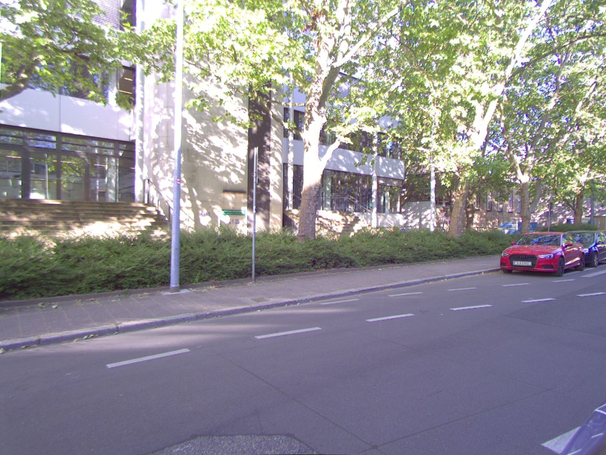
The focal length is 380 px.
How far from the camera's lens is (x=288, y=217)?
69.1 ft

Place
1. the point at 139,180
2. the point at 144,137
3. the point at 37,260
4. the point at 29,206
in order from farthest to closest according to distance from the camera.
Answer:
the point at 144,137, the point at 139,180, the point at 29,206, the point at 37,260

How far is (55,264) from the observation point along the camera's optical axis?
7142mm

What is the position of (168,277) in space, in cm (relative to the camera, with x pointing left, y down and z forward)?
(293, 104, 823)

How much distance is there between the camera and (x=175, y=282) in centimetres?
797

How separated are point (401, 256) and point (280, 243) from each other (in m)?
4.95

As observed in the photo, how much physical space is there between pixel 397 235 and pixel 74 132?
620 inches

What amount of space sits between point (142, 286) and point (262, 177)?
11.9 meters

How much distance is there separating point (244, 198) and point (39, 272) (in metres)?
12.0

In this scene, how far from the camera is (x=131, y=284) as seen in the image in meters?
7.75

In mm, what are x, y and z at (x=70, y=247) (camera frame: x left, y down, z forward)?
(4896, 404, 7960)

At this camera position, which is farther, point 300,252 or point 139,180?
point 139,180

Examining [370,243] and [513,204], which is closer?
[370,243]

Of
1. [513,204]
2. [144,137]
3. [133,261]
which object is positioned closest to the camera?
[133,261]

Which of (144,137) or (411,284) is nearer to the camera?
(411,284)

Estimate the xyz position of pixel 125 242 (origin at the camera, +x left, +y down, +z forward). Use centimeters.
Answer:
(429, 36, 909)

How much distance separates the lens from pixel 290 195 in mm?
21425

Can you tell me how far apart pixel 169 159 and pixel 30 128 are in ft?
22.1

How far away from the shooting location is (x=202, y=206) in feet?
56.0

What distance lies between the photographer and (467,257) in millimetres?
16224

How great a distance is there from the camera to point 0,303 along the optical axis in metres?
6.30

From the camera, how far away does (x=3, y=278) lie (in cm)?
638

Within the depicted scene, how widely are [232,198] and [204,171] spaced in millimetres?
1809
